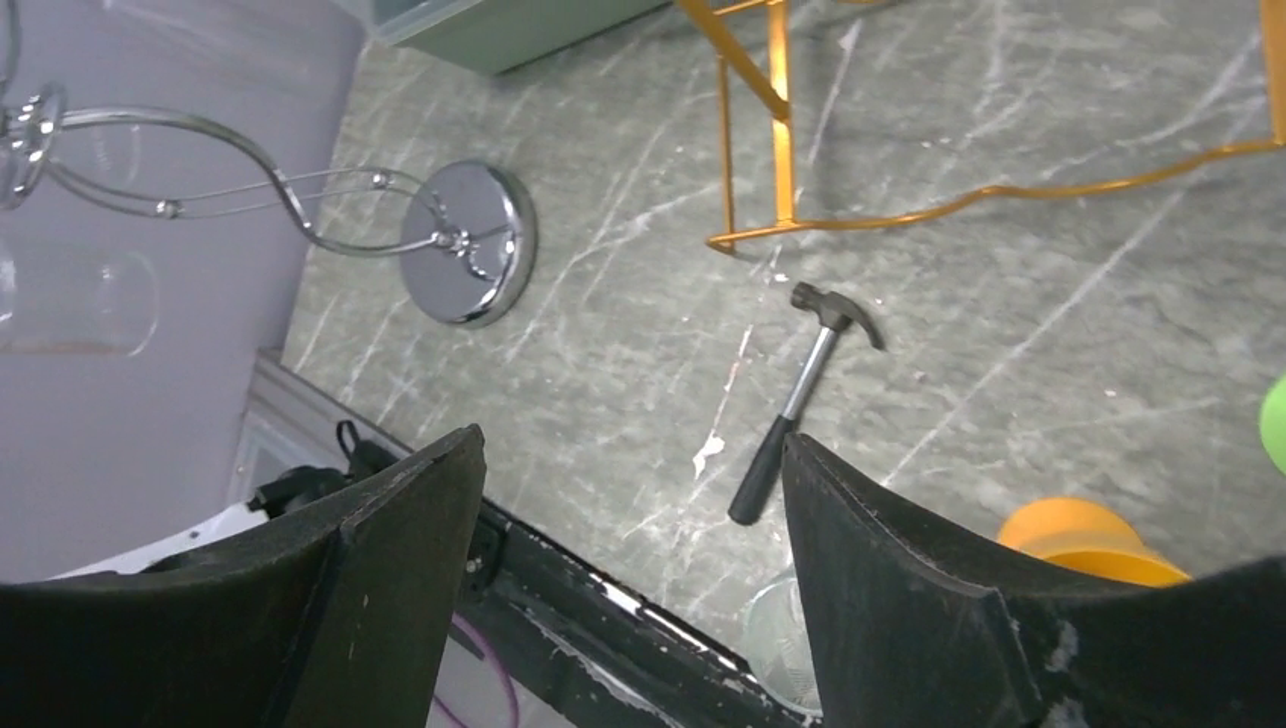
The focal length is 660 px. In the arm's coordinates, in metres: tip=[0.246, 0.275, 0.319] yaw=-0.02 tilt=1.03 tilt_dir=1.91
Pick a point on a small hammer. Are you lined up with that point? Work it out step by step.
Small hammer: pixel (837, 311)
Spot straight below the gripper: (896, 418)
Offset right in the picture ~ -0.030 m
Offset up in the picture ~ 0.067 m
Picture right, in the arm's axes = (cos(yaw), sin(yaw)) = (cos(-0.02), sin(-0.02)) = (1.000, -0.020)
Picture up, in the arm's axes = (-sin(yaw), cos(yaw)) = (0.020, 1.000)
Move = offset right * picture right + offset up * picture up = -0.030 * (1.000, -0.020) + 0.067 * (0.020, 1.000) = (-0.029, 0.068) m
Goal = tip + move = (0.246, 0.275) + (-0.029, 0.068) = (0.217, 0.343) m
Length of the move = sqrt((-0.029)**2 + 0.068**2) = 0.074 m
Lined up (within 0.02 m)? 0.074 >= 0.02, so no
